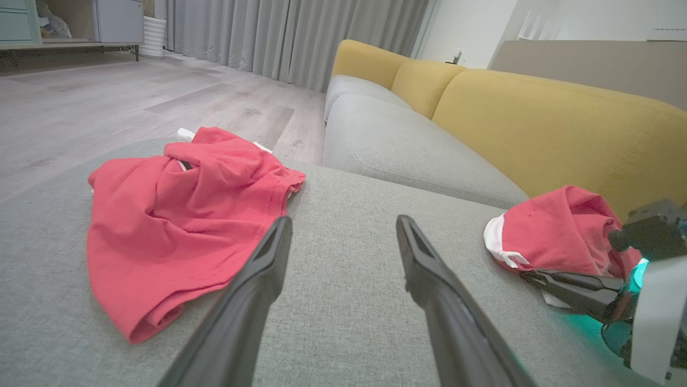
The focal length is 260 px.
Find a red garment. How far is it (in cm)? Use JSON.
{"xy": [182, 221], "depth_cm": 20.8}
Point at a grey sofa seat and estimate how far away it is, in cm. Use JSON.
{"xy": [387, 145], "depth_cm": 70.6}
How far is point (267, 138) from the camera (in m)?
1.496
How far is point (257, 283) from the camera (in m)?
0.074
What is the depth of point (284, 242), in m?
0.093
